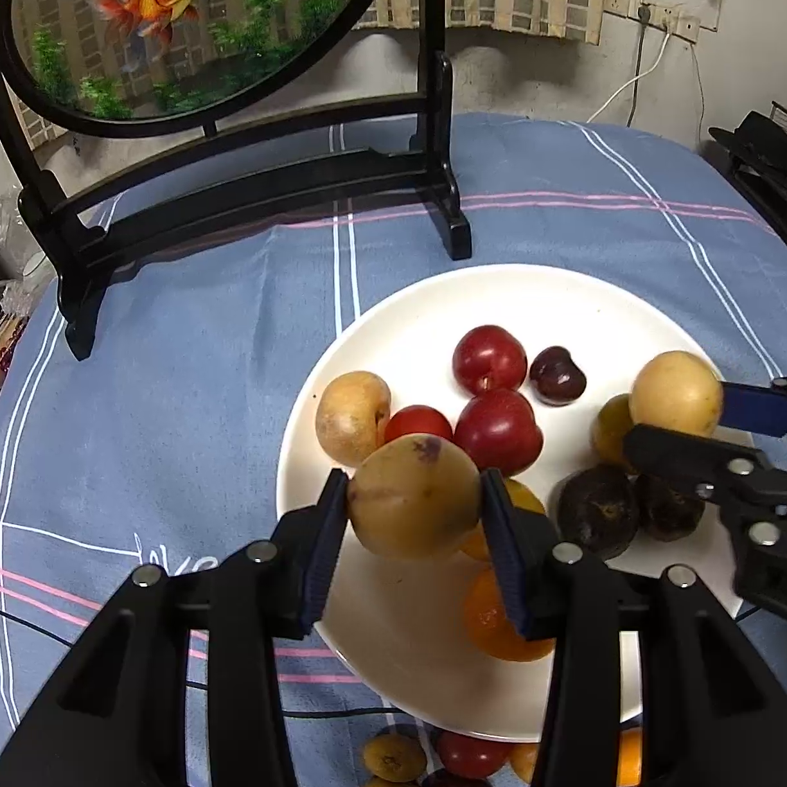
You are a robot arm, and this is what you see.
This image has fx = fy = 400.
the brownish-yellow fruit at pixel 414,498 width	38mm
farther of the blue cloth and the large orange at pixel 485,620	the blue cloth
the tan fruit at pixel 678,394 z-depth	111mm
